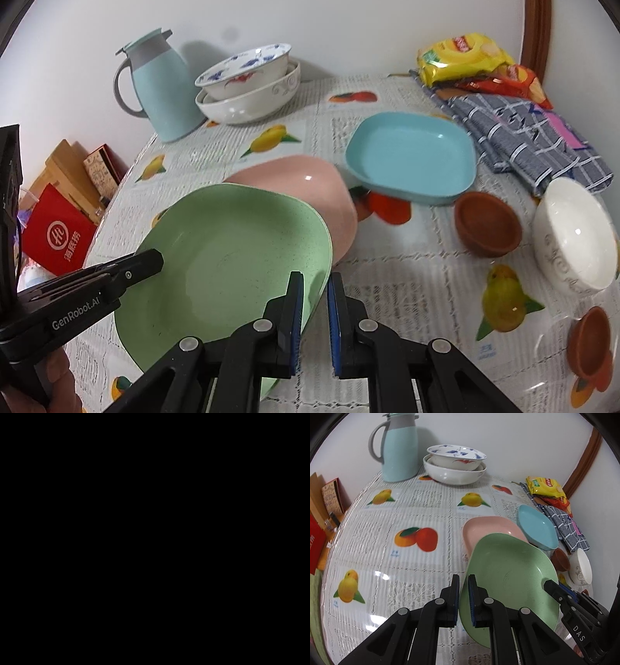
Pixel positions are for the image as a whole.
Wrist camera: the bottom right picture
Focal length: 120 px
what depth is the surface at (375,504) at
[cm] Digits only.
Answer: 22.9
Find the distance between the glossy tablecloth @ (381,575) and the surface at (375,504). [cm] Digits only.
Answer: 19.2
What's the range from the camera to the glossy tablecloth @ (381,575)? [cm] Digits only.
Answer: 16.0
Could you figure out which of the surface at (511,455) and the surface at (497,607) is farther away?
Answer: surface at (511,455)
Which one is deeper in the image, the surface at (463,568) or the surface at (402,577)?
Answer: surface at (463,568)
between the surface at (471,600) and the surface at (502,618) which is further from camera
Answer: surface at (471,600)
